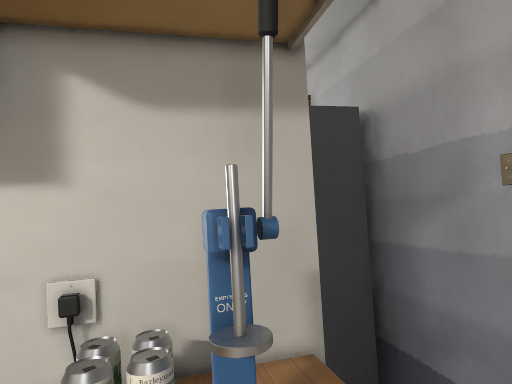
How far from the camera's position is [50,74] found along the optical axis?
2.170 ft

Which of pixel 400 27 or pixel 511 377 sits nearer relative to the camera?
pixel 511 377

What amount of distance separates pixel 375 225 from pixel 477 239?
2.288 ft

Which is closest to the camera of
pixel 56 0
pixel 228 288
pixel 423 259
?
pixel 228 288

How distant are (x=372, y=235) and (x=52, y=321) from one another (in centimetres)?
183.3

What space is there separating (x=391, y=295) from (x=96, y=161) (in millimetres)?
1797

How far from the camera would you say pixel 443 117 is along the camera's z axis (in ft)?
5.033

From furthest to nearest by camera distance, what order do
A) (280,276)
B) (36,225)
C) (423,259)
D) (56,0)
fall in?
(423,259)
(280,276)
(36,225)
(56,0)

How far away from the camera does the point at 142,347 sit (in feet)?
1.829

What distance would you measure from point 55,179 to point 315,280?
1.897 feet

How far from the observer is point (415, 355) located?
1.779 m

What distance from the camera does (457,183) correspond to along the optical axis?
147.7 cm

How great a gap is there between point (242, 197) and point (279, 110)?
0.217 metres

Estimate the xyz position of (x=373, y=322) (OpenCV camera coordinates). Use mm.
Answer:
(699, 777, 2035)

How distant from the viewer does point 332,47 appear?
2480 mm

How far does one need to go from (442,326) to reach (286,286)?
123.1 centimetres

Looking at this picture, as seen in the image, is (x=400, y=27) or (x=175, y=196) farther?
(x=400, y=27)

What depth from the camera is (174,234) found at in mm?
703

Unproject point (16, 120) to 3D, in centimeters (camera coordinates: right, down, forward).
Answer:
(-45.0, -13.4, 64.2)

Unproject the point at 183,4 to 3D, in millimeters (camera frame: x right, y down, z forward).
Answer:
(-131, -340, 619)

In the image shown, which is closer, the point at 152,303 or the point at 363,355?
the point at 152,303

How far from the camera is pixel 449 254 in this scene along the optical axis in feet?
5.038

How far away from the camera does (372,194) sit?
6.835 feet
